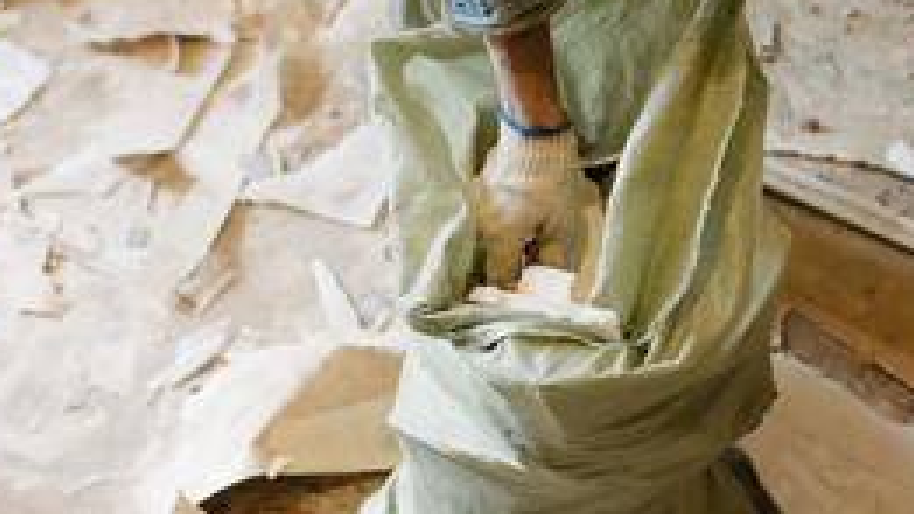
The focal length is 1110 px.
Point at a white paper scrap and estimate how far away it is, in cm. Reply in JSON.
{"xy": [905, 505], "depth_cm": 129.9}
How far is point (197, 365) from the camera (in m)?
1.49
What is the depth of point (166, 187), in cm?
170.5
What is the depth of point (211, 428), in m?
1.40
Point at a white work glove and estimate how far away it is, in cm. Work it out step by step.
Pixel: (527, 201)
Opposite edges: (506, 288), (544, 138)
Size in pixels = sqrt((544 - 506)^2 + (288 - 138)^2) = 155 px
Real size: about 14.8 cm
Distance = focal length * real size / size in pixels = 1110 * 14.8 / 155 = 106.0 cm
